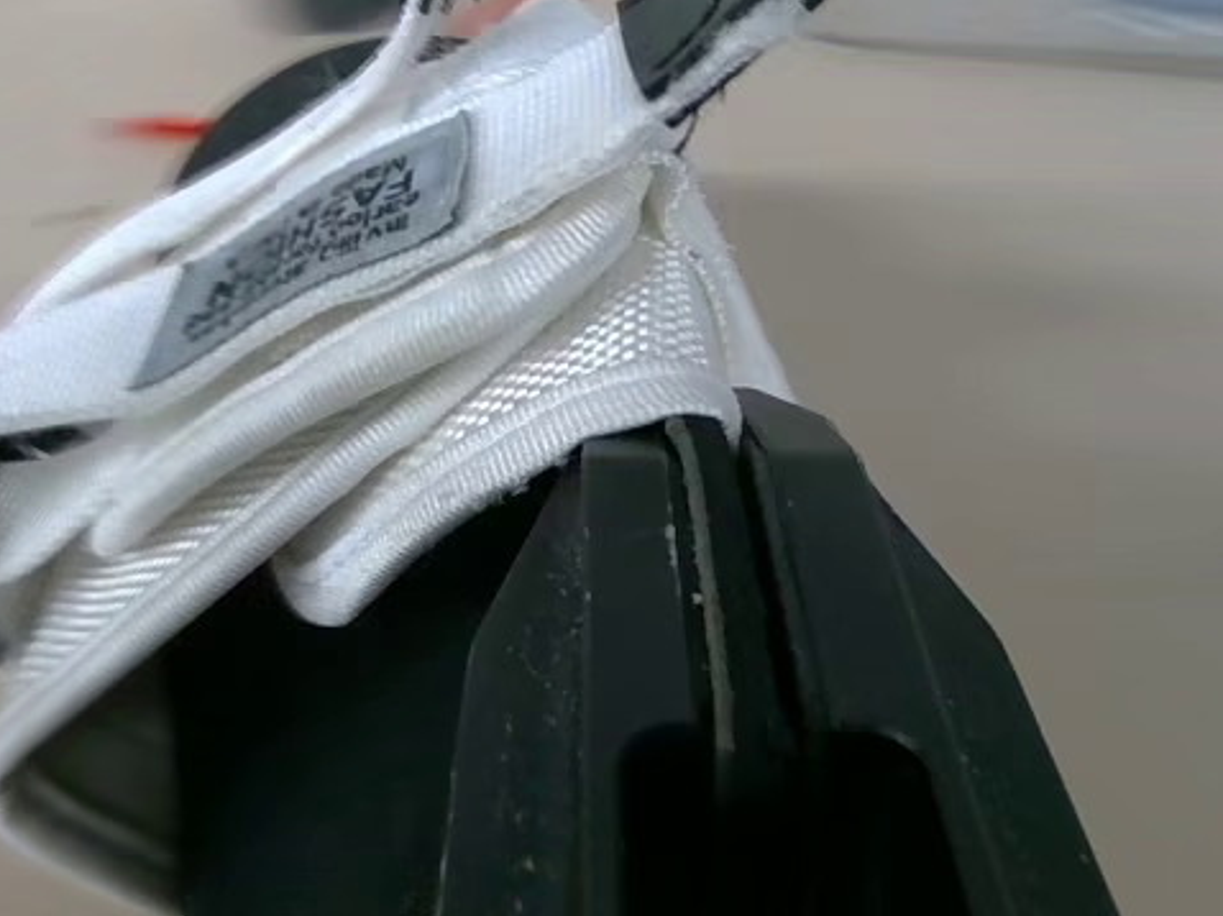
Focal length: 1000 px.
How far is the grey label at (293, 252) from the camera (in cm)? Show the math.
Real span ≈ 3.9 cm
Edges: (160, 322), (466, 163)
Span in pixels = √((466 - 160)² + (322 - 163)²) = 345 px
Distance = focal length × real span / span in pixels = 1000 × 3.9 / 345 = 11.3 cm
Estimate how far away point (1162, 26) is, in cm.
30.1
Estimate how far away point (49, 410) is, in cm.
10.7
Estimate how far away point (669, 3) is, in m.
0.10
